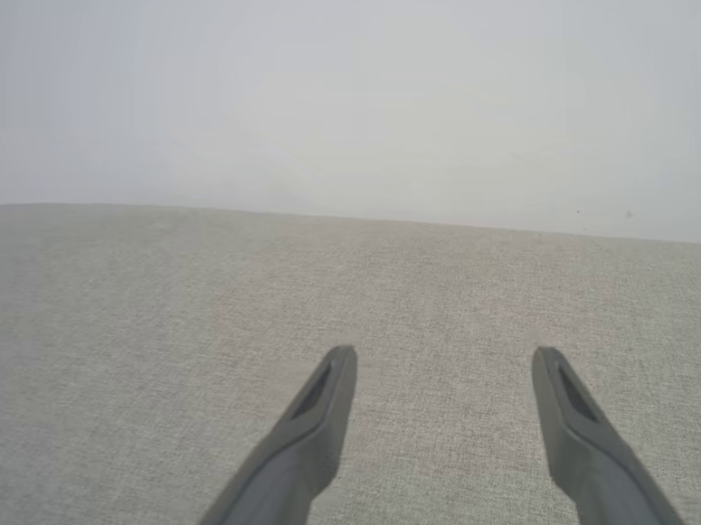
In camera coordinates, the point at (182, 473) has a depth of 220 millimeters.
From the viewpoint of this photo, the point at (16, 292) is 399 millimeters away.
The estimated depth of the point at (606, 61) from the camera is 459 millimeters.
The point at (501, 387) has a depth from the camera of 228 millimeters.
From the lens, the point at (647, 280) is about 299 millimeters away.
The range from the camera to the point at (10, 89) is 774 millimeters.
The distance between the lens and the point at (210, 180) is 728 millimeters.
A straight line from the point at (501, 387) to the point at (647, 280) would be 166 millimeters long.
